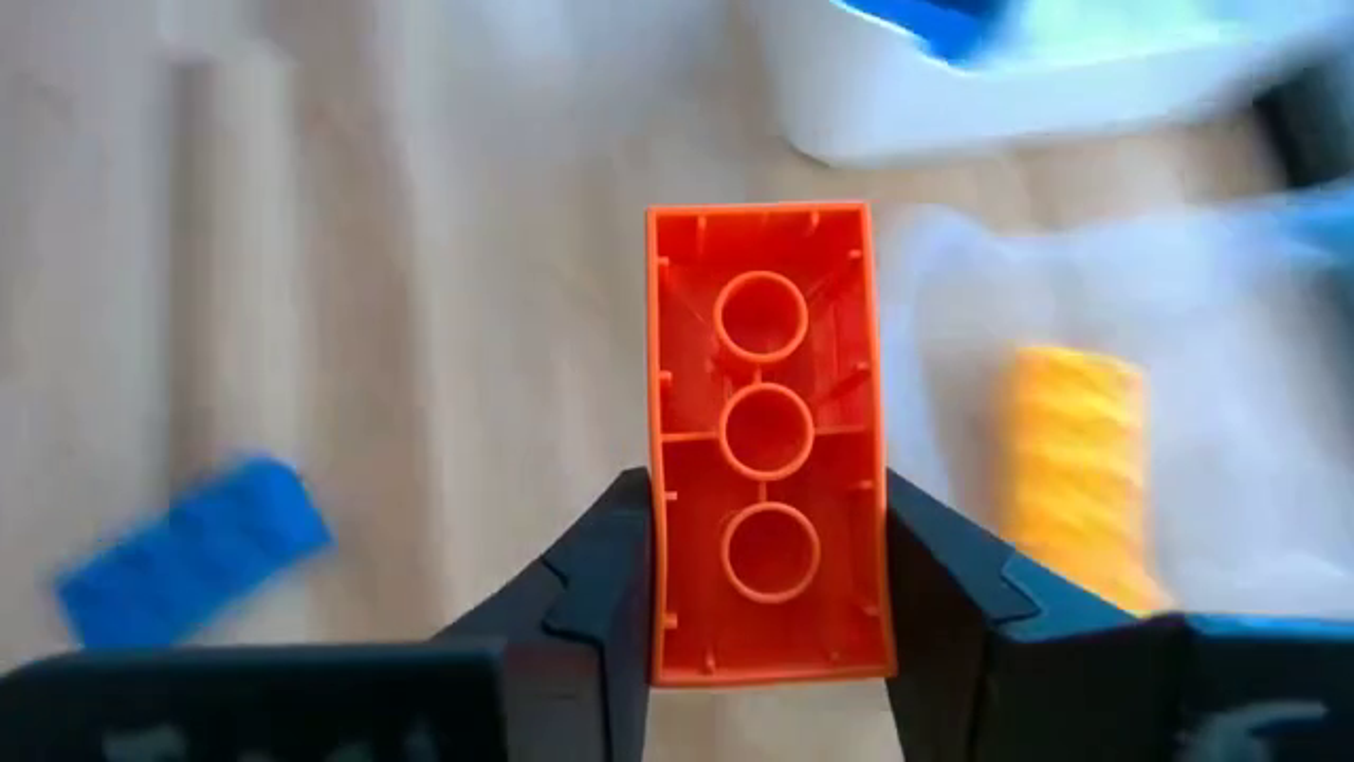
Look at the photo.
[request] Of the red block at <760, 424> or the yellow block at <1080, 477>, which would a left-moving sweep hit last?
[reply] the red block
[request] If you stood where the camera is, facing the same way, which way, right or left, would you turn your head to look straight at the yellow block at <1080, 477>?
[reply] right
